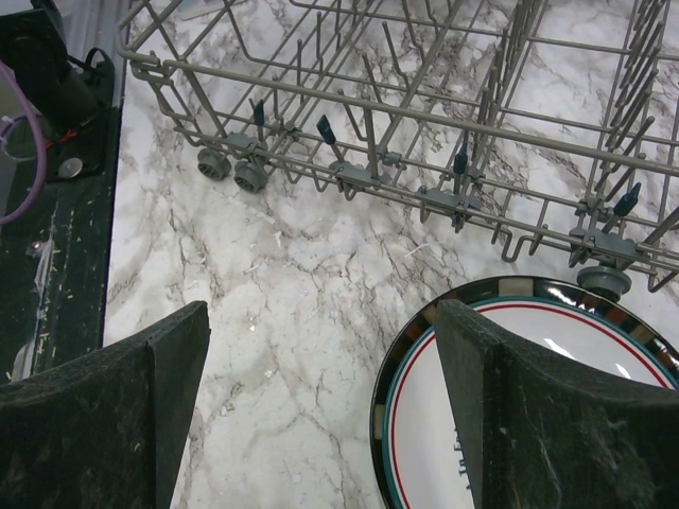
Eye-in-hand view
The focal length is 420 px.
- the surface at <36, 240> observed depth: 0.44 metres
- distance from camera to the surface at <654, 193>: 0.37 metres
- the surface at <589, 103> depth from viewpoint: 0.43 metres
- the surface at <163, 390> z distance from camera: 0.11 metres
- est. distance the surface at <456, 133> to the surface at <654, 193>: 0.19 metres
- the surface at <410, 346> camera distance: 0.30 metres
